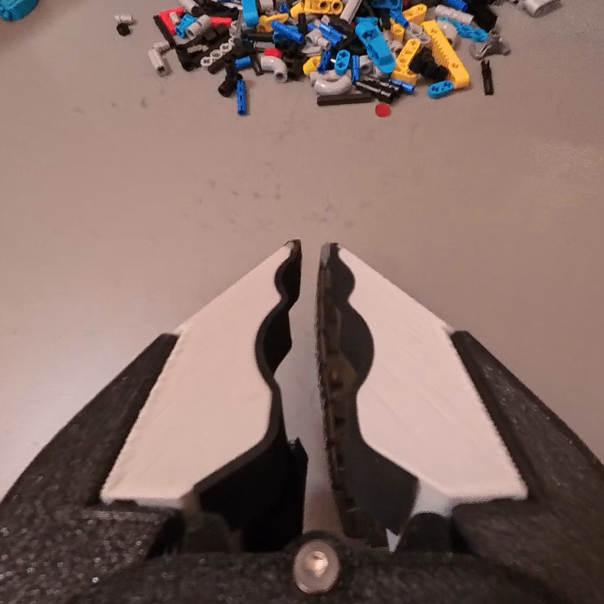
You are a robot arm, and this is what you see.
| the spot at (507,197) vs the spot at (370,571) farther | The spot at (507,197). |
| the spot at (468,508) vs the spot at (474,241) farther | The spot at (474,241). |
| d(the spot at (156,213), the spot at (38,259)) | 5.9 cm. |
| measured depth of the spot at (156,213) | 21.8 cm. |
